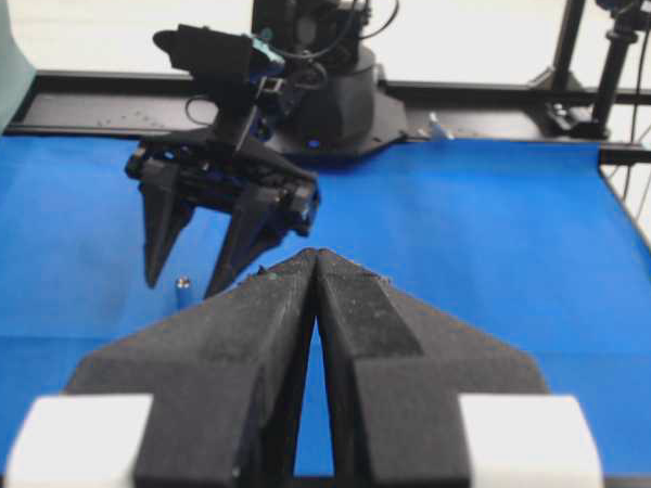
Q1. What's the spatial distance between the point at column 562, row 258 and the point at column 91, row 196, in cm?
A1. roughly 43.5 cm

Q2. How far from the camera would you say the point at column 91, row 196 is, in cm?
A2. roughly 65.0 cm

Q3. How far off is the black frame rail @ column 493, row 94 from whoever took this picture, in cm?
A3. roughly 87.2 cm

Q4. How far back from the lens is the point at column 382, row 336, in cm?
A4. roughly 7.1 cm

